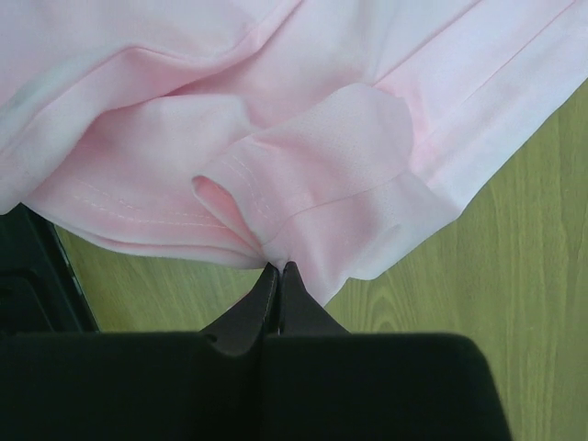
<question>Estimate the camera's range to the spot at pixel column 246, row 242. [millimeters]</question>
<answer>About 144 mm.</answer>
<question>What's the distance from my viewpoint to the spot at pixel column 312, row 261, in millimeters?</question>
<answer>159 mm.</answer>
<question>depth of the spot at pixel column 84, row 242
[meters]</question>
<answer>Looks like 0.219 m.</answer>
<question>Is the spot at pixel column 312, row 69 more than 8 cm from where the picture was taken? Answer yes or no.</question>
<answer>yes</answer>
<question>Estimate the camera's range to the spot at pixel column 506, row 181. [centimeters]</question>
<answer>I'd say 22.5 cm.</answer>
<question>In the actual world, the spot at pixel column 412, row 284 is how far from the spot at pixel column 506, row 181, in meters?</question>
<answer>Around 0.088 m.</answer>
